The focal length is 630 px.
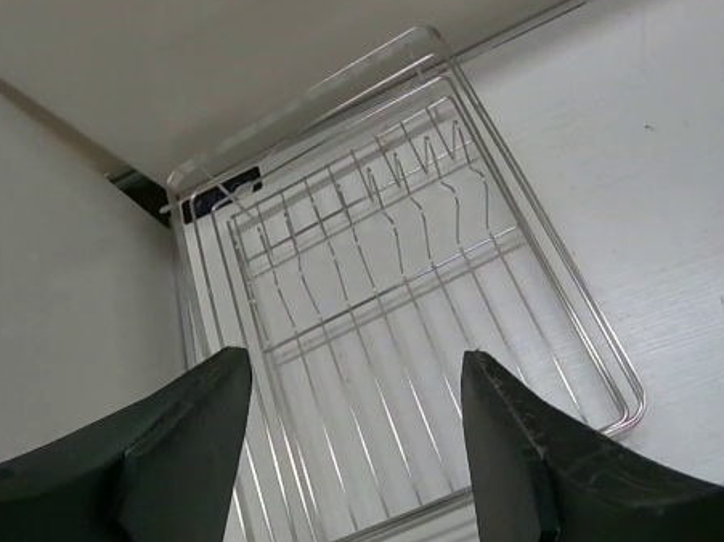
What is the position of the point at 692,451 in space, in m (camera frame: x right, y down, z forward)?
(0.253, 0.138, 0.469)

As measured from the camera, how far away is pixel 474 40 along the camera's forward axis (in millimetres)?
695

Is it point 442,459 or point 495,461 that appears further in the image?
point 442,459

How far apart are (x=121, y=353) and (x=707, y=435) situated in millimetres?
531

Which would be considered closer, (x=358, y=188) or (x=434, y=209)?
(x=434, y=209)

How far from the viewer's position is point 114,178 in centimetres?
75.4

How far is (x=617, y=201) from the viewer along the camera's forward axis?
56.7cm

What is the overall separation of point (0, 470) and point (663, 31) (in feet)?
2.244

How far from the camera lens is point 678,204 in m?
0.545

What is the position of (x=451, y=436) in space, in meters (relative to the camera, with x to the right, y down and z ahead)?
(0.079, 0.145, 0.543)

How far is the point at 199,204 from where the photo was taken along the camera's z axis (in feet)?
2.528

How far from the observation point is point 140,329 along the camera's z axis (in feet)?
2.220

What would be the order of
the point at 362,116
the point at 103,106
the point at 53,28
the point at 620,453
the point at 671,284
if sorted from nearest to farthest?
the point at 620,453 → the point at 671,284 → the point at 53,28 → the point at 103,106 → the point at 362,116

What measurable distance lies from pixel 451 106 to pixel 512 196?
0.133 metres

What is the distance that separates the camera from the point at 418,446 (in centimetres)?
55.2

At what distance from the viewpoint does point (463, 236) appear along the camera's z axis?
0.612 m

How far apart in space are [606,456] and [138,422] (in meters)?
0.068
